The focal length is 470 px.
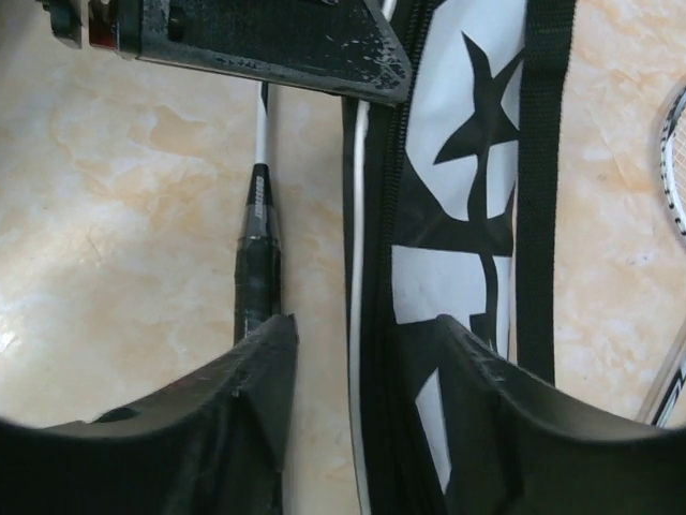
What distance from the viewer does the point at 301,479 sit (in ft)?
0.807

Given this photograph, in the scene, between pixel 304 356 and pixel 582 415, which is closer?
pixel 582 415

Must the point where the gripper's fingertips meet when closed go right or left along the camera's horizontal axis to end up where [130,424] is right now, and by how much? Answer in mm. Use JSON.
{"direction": "left", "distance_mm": 37}

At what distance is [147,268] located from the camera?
0.265m

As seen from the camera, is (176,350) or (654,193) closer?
(176,350)

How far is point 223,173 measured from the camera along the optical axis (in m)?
0.286

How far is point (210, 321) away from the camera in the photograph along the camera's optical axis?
0.262 meters

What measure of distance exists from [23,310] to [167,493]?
241 millimetres

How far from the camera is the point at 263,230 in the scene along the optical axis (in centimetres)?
26.2

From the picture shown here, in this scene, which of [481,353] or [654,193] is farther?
[654,193]

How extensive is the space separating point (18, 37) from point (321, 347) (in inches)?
10.24

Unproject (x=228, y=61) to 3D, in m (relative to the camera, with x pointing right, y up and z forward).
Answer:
(-0.029, 0.050, 0.120)

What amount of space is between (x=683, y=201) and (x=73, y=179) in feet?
1.368

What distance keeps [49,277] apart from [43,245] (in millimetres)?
19

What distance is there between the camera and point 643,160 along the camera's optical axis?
33.8 centimetres

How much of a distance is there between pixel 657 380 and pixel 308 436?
0.231m

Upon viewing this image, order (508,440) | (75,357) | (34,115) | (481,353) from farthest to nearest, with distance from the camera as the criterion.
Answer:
(34,115), (75,357), (481,353), (508,440)

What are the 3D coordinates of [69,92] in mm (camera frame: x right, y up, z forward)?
(-163, 98, 286)

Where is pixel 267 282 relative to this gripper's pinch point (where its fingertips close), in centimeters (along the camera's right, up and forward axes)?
(-4.7, 0.8, 10.2)

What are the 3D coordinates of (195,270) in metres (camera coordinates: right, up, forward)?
(-0.083, -0.008, 0.268)

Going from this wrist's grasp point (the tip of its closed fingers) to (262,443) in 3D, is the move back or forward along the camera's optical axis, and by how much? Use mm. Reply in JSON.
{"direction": "back", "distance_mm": 48}

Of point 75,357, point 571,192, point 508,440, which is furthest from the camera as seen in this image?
point 571,192

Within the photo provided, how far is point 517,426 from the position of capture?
0.066 meters

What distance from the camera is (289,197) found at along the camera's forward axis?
28.8cm

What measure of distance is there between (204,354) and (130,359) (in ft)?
0.122

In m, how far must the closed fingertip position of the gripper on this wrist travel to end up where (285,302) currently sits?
0.128

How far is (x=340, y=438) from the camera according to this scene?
10.01 inches
